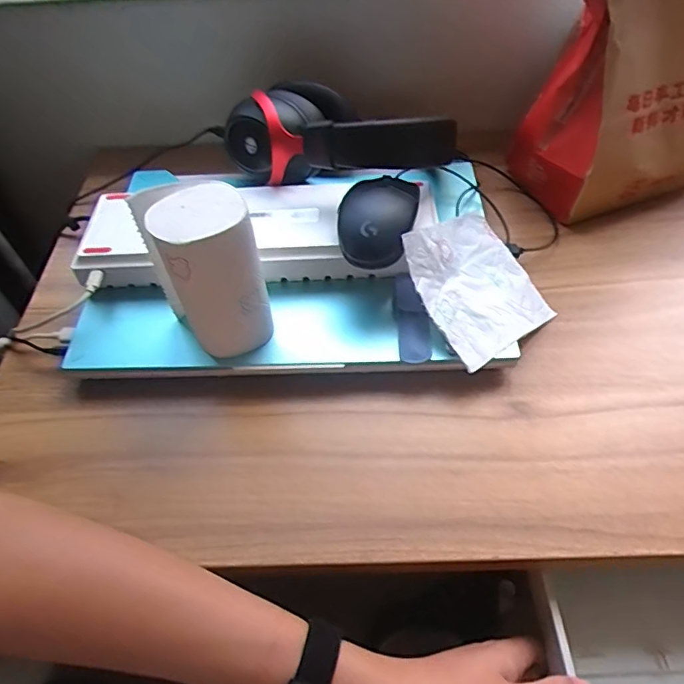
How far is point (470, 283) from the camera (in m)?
0.413
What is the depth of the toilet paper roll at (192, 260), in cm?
37.4
